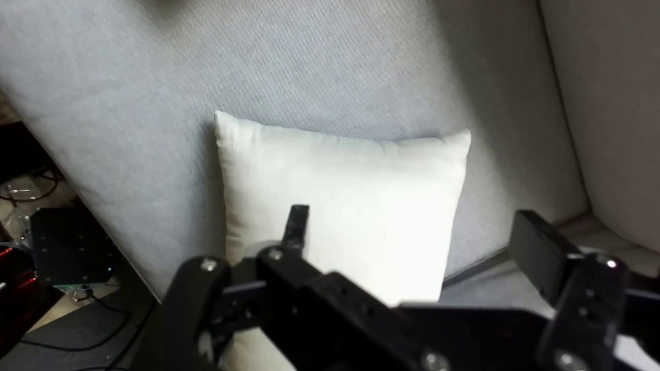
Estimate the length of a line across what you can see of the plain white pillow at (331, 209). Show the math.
Actual span ~ 24.7 cm
Edge pixels: (225, 202), (452, 219)
Apparent span = sqrt((452 - 225)**2 + (219 - 202)**2) = 228 px
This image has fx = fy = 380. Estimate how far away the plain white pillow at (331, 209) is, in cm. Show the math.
Distance = focal length * actual span / apparent span = 380 * 24.7 / 228 = 41.2 cm
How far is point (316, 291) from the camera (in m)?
0.091
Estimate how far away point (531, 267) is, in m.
0.143
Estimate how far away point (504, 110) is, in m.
0.485
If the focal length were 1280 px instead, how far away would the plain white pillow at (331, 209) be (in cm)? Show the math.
Distance = focal length * actual span / apparent span = 1280 * 24.7 / 228 = 138.7 cm
